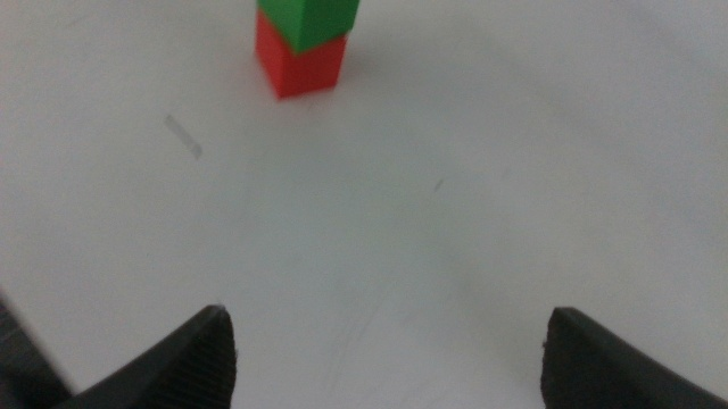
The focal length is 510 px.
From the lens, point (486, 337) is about 36.1 centimeters away.
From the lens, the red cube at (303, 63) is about 37.3 centimeters away.
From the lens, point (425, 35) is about 48.5 centimeters away.
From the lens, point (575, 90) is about 50.7 centimeters away.
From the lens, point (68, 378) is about 28.7 centimeters away.
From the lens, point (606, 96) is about 51.6 centimeters away.
